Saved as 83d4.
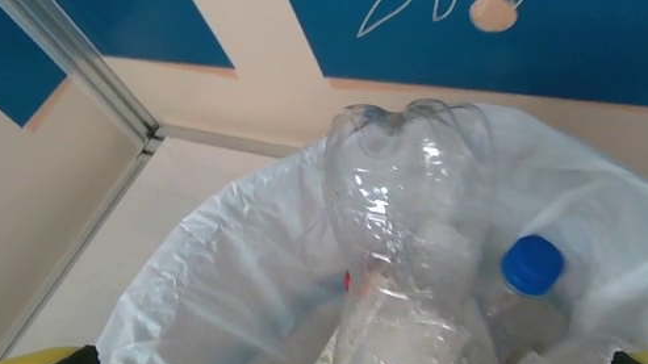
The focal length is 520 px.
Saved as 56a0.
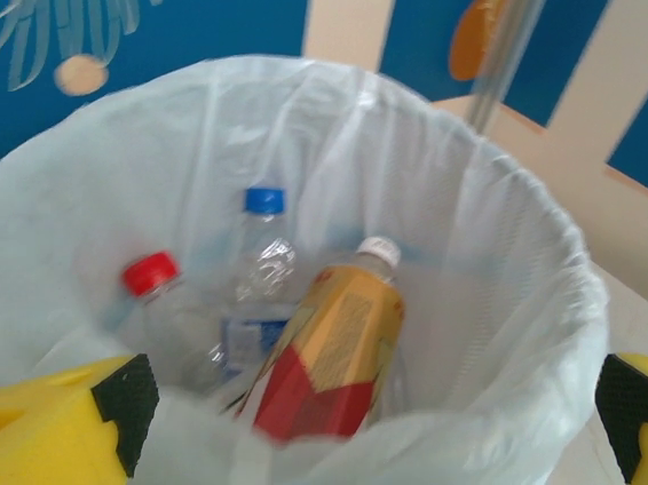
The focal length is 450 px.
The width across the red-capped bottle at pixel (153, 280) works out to 5 centimeters.
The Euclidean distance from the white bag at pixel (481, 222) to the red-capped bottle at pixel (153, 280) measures 21 centimeters.
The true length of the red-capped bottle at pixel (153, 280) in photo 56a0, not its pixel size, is 9 centimeters.
